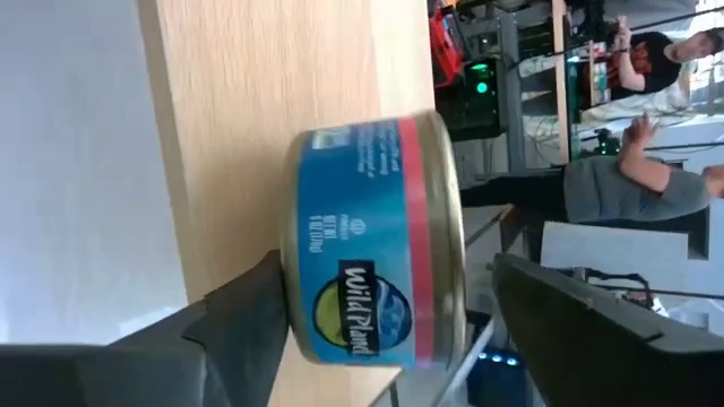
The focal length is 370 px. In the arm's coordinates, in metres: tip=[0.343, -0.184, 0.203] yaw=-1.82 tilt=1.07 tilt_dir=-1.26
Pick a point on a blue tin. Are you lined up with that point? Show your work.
Blue tin: at (373, 236)
Going straight down, the gripper lands at: (100, 257)
Offset right in the picture ≈ -0.023 m (as if seen from straight overhead; perspective puts the point's pixel right of the landing spot)
Offset up in the picture ≈ 0.009 m
Picture right, in the arm's axes = (cos(yaw), sin(yaw)) = (cos(-1.82), sin(-1.82)) = (-0.247, -0.969)
Picture up, in the arm's axes = (-sin(yaw), cos(yaw)) = (0.969, -0.247)
Move = offset right × picture right + offset up × picture up = -0.023 × (-0.247, -0.969) + 0.009 × (0.969, -0.247) = (0.014, 0.020) m
New position = tip + move = (0.343, -0.184) + (0.014, 0.020) = (0.357, -0.164) m
Length of the move = √(0.014² + 0.020²) = 0.024 m
Lined up (within 0.02 m)? 0.024 ≥ 0.02, so no
